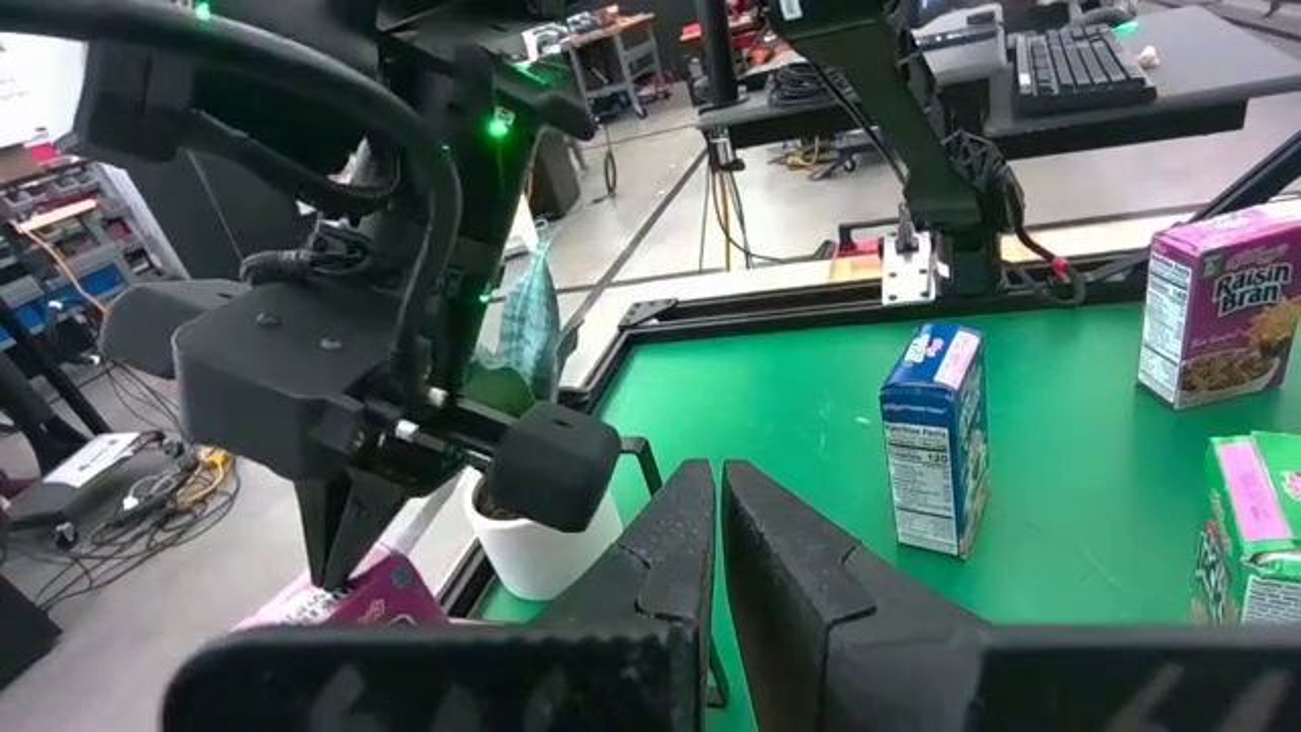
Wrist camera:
Prompt: Need the farther of the pink Raisin Bran carton @ (1222, 312) and the square-edged box @ (932, 393) from the camera.
Response: The pink Raisin Bran carton.

Prompt: Can you estimate how long the square-edged box @ (932, 393) is?
Response: 13.7 centimetres.

